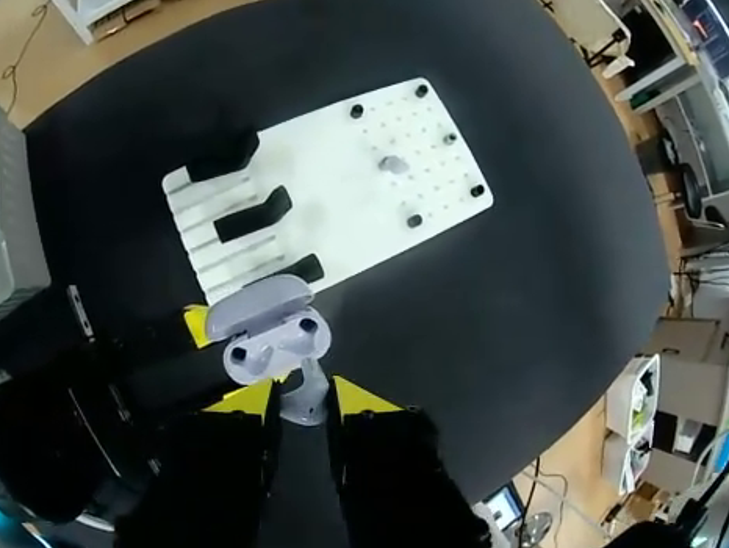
Between the spot at pixel (113, 14) and the case seen at (266, 337), the one that comes first in depth is the case seen at (266, 337).
In this image, the depth of the spot at pixel (313, 100) is roughly 295 mm.
Along the camera's viewing axis, the spot at pixel (380, 21) is 315 mm out.
From the viewpoint of this photo, the spot at pixel (241, 118) is 281 mm away.
Relative to the camera, the spot at pixel (426, 69) sits at a depth of 322 mm.
